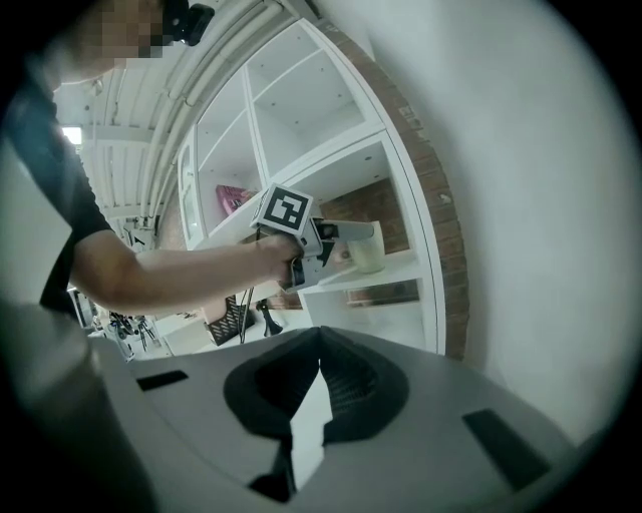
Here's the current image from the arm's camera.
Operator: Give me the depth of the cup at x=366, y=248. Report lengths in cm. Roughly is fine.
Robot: Approx. 28 centimeters.
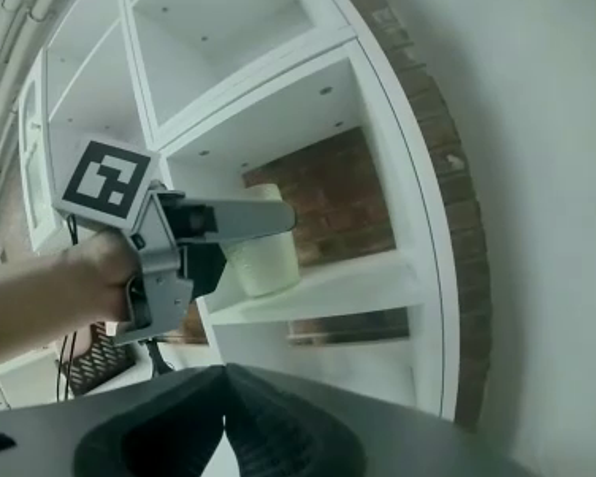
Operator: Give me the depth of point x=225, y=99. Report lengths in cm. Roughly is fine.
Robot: Approx. 25 centimeters.
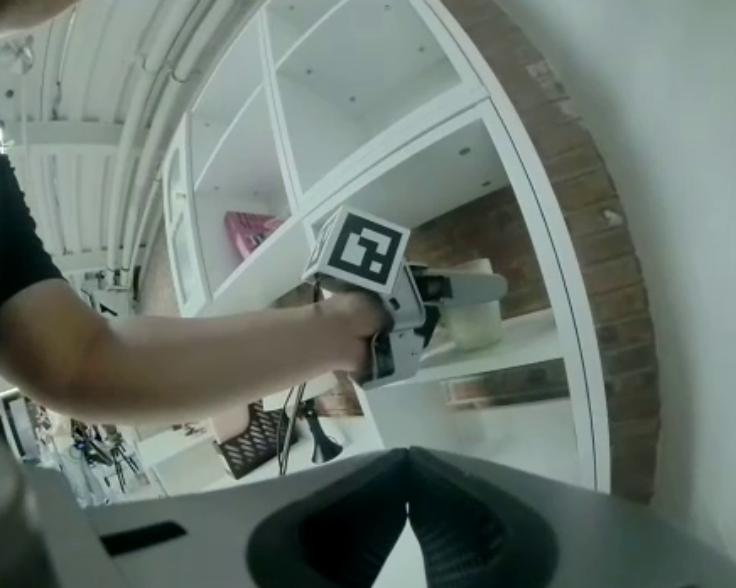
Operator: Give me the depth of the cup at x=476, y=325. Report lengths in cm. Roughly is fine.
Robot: Approx. 26 centimeters.
